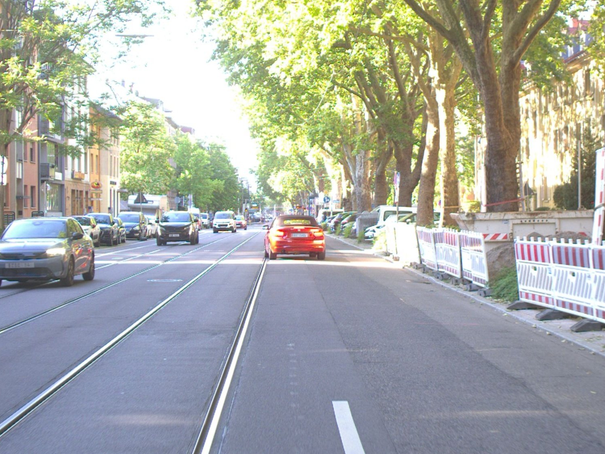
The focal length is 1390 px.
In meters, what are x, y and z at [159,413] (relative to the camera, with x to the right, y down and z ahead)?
(-1.08, 1.39, 10.44)

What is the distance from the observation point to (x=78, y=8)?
225 feet

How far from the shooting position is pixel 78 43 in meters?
66.4

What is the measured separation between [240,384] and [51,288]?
51.2 ft

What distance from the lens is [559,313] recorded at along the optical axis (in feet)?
64.7

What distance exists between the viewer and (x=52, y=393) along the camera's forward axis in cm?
1169

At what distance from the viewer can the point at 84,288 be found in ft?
90.6

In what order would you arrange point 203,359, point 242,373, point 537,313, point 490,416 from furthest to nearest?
point 537,313 → point 203,359 → point 242,373 → point 490,416

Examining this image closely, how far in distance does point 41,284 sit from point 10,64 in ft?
128

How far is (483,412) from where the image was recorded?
10841 millimetres

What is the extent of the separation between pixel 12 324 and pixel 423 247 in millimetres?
21859

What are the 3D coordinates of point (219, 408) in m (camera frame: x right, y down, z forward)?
(-0.64, 1.40, 10.83)

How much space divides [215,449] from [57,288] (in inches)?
751

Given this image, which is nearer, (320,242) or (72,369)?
(72,369)

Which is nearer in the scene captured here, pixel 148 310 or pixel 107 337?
pixel 107 337

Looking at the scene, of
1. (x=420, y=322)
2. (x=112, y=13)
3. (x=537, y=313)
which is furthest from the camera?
(x=112, y=13)

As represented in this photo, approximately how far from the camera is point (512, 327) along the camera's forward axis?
747 inches

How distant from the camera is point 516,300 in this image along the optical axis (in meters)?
23.7

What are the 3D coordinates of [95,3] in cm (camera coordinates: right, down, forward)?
(-886, -951, 5931)

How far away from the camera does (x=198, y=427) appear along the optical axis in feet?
32.5

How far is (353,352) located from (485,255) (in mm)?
12170

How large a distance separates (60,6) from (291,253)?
20.1 m

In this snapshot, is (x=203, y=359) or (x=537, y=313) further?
(x=537, y=313)
